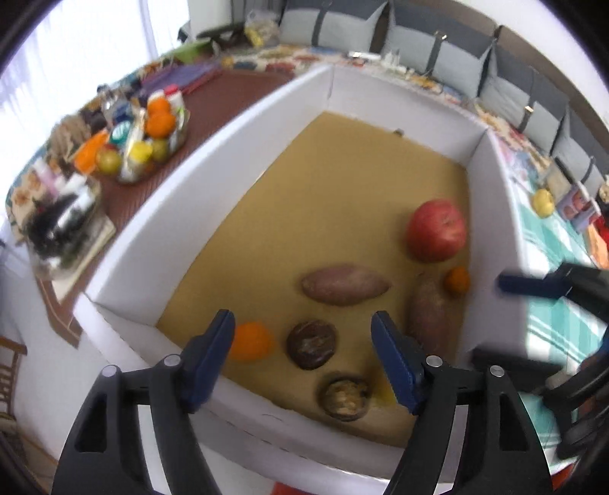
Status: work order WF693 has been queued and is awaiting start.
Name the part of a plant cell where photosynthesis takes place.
Photosynthesis takes place in the chloroplasts.
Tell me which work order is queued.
The queued work order is WF693.
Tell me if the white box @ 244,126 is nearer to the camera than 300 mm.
yes
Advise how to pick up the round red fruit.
Grip it gently around its sides with just enough force to lift it, so that it doesn't bruise or slip.
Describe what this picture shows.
A wrist or gripper camera looks down into a large white-walled box holding assorted produce, with a table, a bowl of fruit and a cushioned seat around it.
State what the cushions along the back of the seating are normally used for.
They are normally used to make sitting or leaning back more comfortable.
